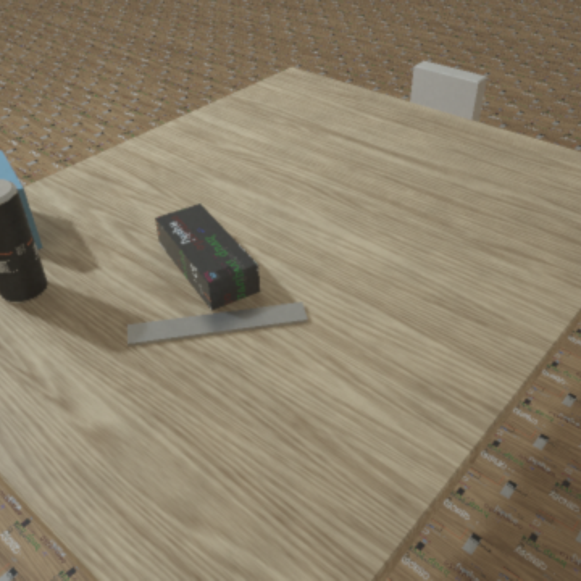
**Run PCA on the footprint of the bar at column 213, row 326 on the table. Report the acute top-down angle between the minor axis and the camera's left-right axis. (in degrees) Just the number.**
80

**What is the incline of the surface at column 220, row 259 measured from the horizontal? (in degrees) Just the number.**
0

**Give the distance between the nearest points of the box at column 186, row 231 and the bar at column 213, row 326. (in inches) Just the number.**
0.4

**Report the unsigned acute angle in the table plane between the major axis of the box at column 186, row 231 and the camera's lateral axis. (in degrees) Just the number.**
59

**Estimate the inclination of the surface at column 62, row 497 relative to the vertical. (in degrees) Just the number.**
90

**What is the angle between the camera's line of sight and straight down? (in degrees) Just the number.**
50

